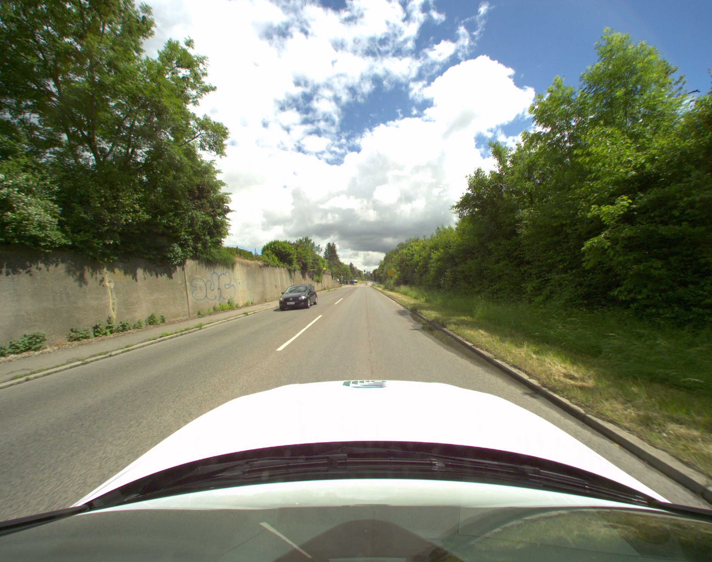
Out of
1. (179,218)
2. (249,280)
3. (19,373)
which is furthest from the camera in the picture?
(249,280)

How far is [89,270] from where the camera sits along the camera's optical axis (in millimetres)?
8448

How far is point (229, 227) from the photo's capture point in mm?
16379

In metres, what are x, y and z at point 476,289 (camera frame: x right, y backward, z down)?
(6.27, -14.44, 0.53)

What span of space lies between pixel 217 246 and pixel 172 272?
13.9ft

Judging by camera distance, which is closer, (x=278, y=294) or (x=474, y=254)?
(x=474, y=254)

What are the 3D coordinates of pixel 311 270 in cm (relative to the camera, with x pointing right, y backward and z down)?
(-774, -4192, -146)

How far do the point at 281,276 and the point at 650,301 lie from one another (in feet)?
87.9

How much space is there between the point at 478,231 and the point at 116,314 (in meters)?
14.7

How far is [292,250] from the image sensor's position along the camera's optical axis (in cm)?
3151

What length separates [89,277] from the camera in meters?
8.41

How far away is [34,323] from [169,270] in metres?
5.31

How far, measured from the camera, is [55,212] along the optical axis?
289 inches

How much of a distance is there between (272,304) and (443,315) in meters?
14.0

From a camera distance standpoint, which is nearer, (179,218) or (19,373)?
(19,373)

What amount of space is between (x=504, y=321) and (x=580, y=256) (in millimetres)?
2780

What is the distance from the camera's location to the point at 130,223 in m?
9.54

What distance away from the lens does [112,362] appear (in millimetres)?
5827

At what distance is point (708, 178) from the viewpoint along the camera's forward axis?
16.4 ft

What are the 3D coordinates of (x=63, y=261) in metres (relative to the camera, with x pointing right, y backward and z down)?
(-8.59, -7.68, -0.52)

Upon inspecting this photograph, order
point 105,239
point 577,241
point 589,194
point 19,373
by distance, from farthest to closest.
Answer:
1. point 105,239
2. point 577,241
3. point 589,194
4. point 19,373

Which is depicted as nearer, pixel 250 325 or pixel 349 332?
pixel 349 332

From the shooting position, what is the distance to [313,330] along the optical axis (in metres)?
8.34
